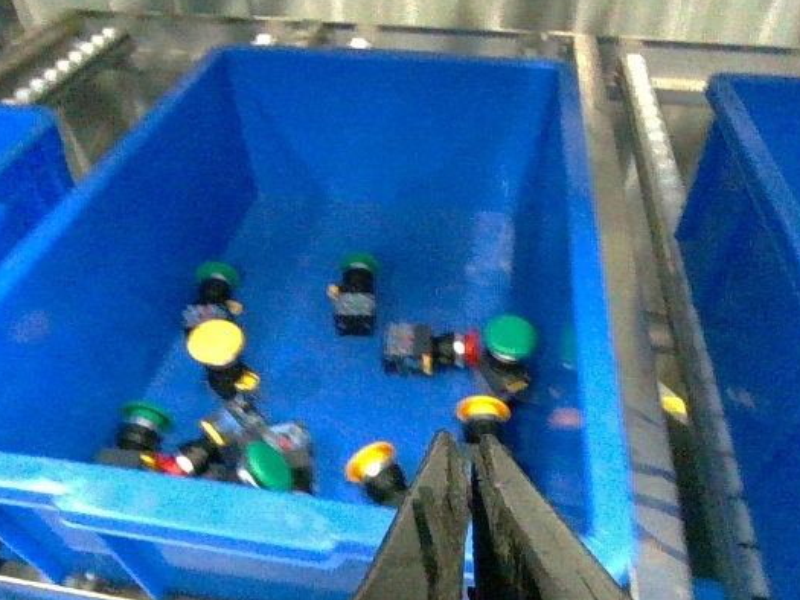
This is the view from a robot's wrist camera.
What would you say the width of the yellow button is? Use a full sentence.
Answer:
The real width of the yellow button is roughly 1.7 inches.
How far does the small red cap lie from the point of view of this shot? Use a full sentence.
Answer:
From the viewpoint of this photo, the small red cap is 19.3 inches away.
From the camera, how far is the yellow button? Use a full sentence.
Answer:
The z-distance from the camera to the yellow button is 18.3 inches.
